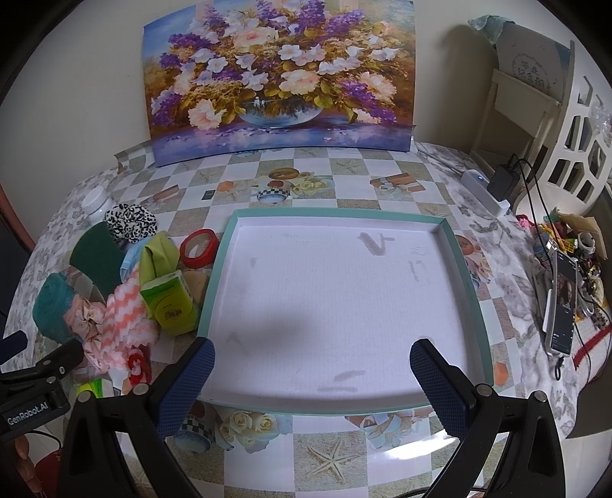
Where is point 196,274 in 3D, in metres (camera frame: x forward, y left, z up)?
(0.253, 0.133, -0.006)

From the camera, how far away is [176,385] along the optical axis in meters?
0.07

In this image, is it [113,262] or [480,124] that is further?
[480,124]

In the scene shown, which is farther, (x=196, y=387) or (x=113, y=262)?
(x=113, y=262)

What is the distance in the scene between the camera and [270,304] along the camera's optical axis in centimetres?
24.6

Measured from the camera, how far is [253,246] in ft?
0.95

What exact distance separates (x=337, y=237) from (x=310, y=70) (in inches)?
13.64

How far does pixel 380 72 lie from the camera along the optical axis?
0.33 metres

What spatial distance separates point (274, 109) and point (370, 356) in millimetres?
456

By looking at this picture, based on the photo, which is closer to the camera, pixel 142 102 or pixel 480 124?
pixel 142 102

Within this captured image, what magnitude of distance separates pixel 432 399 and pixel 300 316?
0.17m

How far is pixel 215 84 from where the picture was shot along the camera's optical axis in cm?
33.5

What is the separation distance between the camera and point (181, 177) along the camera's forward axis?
1.304 feet

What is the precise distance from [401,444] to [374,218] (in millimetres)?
267

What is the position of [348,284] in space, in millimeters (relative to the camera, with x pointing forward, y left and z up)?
(259, -43, -17)

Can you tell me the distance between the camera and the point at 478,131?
446 millimetres

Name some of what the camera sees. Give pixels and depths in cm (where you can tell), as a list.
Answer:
- red tape roll (199, 248): 29.6 cm
- phone (562, 307)
- shallow teal-rimmed tray (466, 277): 23.8 cm
- flower painting (279, 77): 34.0 cm

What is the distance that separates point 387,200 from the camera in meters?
0.34
